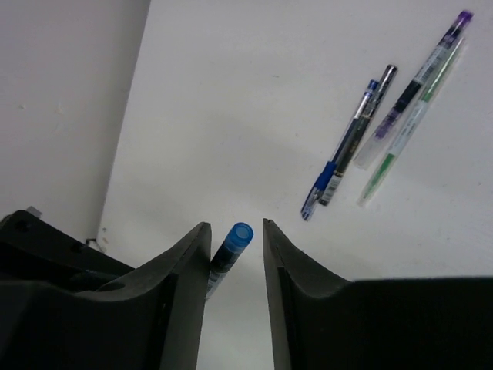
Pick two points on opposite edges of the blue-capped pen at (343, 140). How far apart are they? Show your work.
Physical size: about 15.1 cm
Edges: (302, 218), (375, 80)
Size in the image = sqrt((375 - 302)^2 + (218 - 80)^2) = 156 px
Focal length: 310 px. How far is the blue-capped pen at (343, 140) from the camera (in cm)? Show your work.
Distance from the camera = focal length * physical size / size in the image = 310 * 15.1 / 156 = 30.0 cm
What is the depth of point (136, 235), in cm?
56.8
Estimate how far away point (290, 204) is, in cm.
33.7
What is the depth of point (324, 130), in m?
0.31
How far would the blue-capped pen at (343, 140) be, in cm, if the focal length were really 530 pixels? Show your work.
Distance from the camera = focal length * physical size / size in the image = 530 * 15.1 / 156 = 51.3 cm
